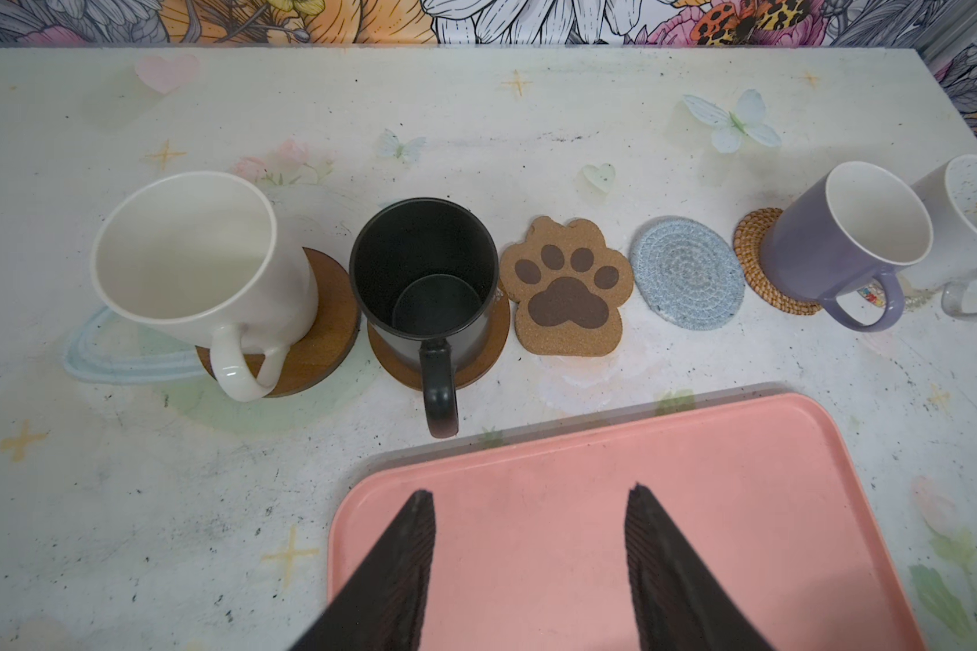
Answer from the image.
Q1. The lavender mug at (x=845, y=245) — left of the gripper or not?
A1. No.

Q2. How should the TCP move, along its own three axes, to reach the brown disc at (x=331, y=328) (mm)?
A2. Using the gripper's own axes, the move from the fingertips to the brown disc at (x=331, y=328) is 149 millimeters to the left, 65 millimeters down and 183 millimeters forward.

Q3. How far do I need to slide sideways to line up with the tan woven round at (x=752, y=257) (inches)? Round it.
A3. About 8 inches to the right, I think.

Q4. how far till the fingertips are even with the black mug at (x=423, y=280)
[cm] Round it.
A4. 21 centimeters more.

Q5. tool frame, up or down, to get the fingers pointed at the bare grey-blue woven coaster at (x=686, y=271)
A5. To aim directly at the bare grey-blue woven coaster at (x=686, y=271), the end effector must shift, in its own frame, down.

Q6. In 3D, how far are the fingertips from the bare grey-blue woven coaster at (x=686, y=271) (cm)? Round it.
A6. I estimate 30 centimeters.

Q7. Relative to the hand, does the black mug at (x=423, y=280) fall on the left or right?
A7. I'd say left.

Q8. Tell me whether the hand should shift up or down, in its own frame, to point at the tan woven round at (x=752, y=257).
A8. In the tool frame, pointing straight at the tan woven round at (x=752, y=257) requires the gripper to move down.

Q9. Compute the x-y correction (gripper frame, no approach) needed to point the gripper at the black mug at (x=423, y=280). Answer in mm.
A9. The alignment correction needed for the black mug at (x=423, y=280) in the gripper frame is 85 millimeters to the left and 41 millimeters down.

